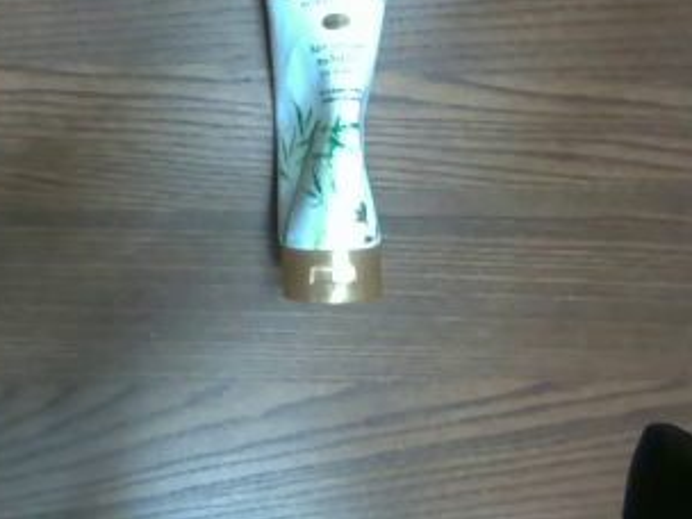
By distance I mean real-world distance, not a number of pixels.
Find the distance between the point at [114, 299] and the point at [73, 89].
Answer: around 4.3 in
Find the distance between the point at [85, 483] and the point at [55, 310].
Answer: around 3.8 in
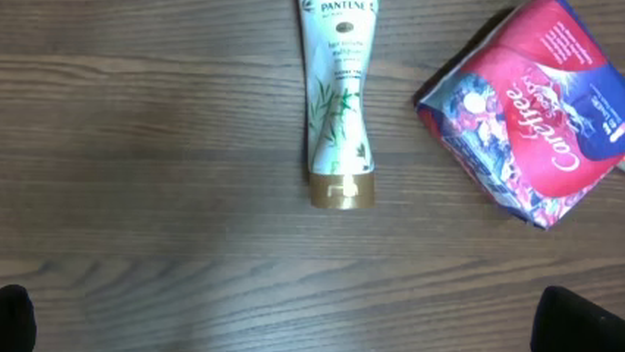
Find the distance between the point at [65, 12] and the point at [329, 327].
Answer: around 12.9 in
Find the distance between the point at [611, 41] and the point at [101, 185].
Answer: around 17.0 in
